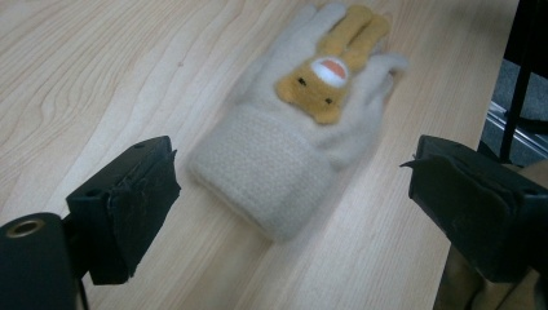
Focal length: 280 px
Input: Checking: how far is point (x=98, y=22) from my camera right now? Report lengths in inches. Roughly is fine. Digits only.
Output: 8
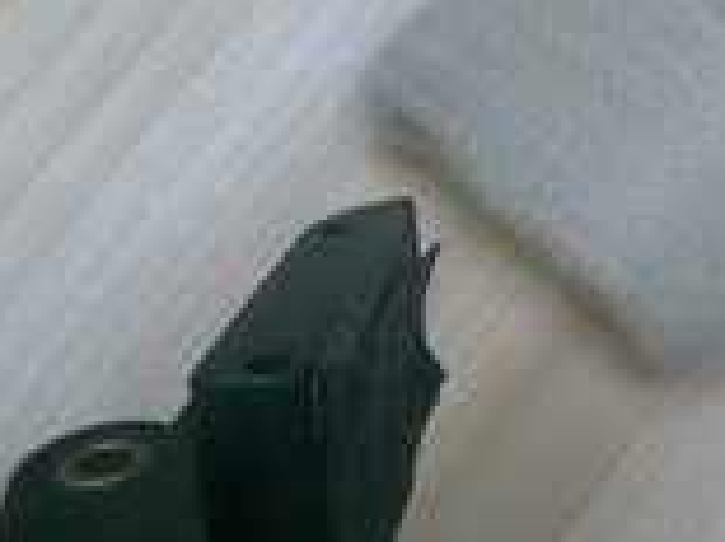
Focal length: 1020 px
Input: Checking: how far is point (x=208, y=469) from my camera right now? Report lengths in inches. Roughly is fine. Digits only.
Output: 3
